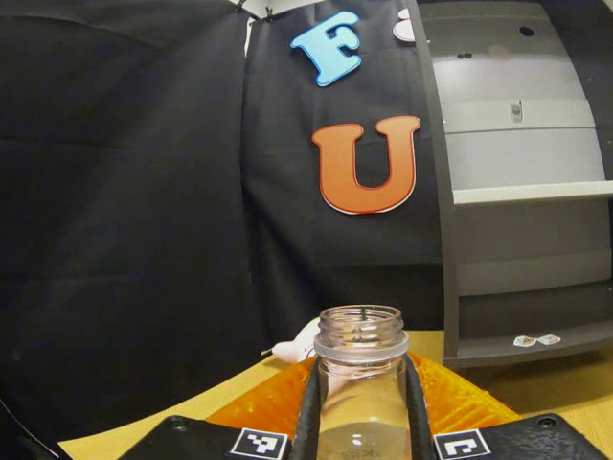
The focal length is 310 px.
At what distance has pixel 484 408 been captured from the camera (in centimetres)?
7.3

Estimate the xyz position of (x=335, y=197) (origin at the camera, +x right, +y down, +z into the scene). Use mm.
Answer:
(77, -97, 811)

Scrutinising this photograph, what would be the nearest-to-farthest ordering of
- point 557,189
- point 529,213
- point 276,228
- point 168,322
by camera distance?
1. point 557,189
2. point 529,213
3. point 168,322
4. point 276,228

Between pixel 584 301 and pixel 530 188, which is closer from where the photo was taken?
pixel 530 188

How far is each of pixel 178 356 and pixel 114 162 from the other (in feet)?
1.96

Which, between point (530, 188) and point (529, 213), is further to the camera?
point (529, 213)

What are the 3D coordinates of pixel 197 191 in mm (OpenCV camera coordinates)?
(-305, -117, 809)

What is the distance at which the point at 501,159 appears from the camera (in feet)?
1.54

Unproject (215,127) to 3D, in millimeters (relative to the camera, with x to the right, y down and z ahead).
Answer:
(-286, -336, 845)

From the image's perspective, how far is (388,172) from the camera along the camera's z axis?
744mm

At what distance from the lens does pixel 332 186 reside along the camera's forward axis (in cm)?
81.5

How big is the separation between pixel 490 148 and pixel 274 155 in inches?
23.70

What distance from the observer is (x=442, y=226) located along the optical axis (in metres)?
0.28

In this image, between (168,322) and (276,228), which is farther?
(276,228)

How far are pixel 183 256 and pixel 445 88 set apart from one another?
777 millimetres

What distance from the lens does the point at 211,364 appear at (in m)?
0.79

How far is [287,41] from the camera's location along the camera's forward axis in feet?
3.04

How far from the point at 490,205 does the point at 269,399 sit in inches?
11.21

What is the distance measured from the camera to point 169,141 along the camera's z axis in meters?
0.76

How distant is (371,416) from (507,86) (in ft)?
2.17

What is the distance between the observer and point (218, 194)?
0.85 m

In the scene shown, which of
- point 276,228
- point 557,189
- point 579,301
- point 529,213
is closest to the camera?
point 557,189

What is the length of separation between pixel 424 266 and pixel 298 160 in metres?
0.48
